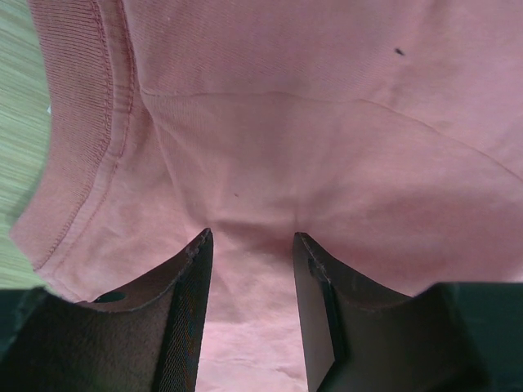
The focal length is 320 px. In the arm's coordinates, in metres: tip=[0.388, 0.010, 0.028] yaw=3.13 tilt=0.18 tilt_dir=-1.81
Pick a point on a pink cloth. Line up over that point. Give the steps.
Pink cloth: pixel (260, 122)
Where the gripper would land: (254, 221)
Gap right in the image: about 0.002 m
Gap up in the image: about 0.051 m
Image right, in the arm's axes = (cos(yaw), sin(yaw)) = (cos(3.13), sin(3.13)) = (-1.000, 0.012)
Image up, in the arm's axes = (-sin(yaw), cos(yaw)) = (-0.012, -1.000)
Move = gap right * image right + gap up * image up = 0.002 * (-1.000, 0.012) + 0.051 * (-0.012, -1.000) = (-0.003, -0.051) m
New position = tip + move = (0.388, 0.010) + (-0.003, -0.051) = (0.385, -0.041) m
Length of the move = sqrt((-0.003)^2 + (-0.051)^2) = 0.051 m
Lined up before the move (within 0.02 m)? 0.051 >= 0.02, so no
